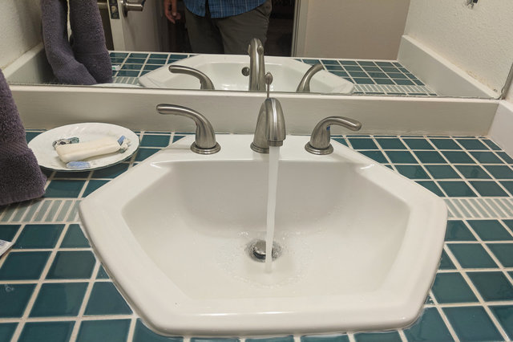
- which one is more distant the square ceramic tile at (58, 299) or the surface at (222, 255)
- The surface at (222, 255)
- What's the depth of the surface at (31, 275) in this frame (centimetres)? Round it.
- Roughly 69 cm
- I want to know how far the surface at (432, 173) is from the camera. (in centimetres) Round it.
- Roughly 93 cm
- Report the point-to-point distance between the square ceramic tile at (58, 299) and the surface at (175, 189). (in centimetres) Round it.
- Roughly 28 cm
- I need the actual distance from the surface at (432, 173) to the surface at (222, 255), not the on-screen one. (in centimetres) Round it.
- Roughly 38 cm
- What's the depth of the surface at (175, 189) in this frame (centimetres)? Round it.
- Roughly 88 cm
